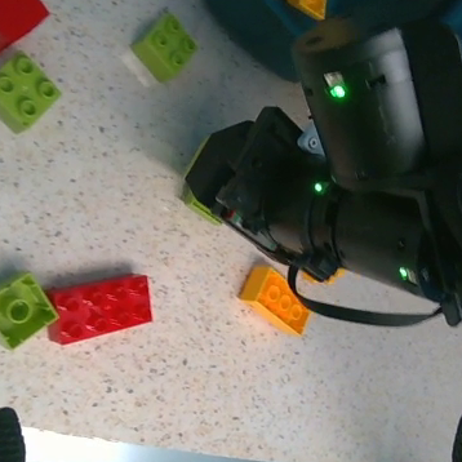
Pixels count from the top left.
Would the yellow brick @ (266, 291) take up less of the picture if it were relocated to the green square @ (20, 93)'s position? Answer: No.
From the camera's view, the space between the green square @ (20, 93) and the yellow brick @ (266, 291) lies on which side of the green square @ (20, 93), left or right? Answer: Right.
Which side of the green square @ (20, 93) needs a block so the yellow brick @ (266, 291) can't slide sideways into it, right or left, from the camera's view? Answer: Right.
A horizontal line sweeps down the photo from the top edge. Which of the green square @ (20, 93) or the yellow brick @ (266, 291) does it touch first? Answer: The green square.
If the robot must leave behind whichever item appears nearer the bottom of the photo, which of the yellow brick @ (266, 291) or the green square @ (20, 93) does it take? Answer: The green square.
